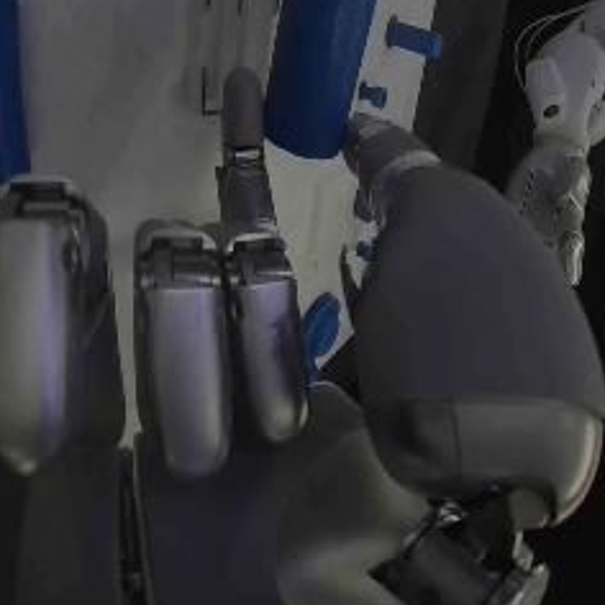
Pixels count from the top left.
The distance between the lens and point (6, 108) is 8 centimetres.
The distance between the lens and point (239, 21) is 13 centimetres.
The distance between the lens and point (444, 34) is 31 centimetres.
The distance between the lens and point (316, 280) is 31 centimetres.
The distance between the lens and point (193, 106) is 14 centimetres.
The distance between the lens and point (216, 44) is 13 centimetres.
